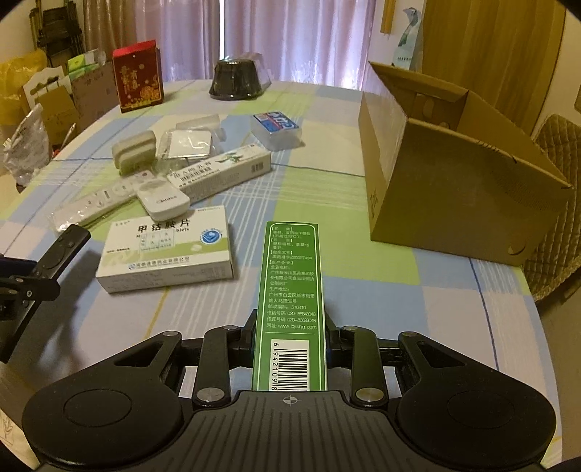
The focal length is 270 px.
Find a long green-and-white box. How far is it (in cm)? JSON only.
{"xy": [289, 343], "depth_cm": 9.8}
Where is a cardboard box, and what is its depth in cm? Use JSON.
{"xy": [146, 253], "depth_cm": 20.7}
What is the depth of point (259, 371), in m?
0.09
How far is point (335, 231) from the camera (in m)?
0.27
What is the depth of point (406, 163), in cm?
19.7
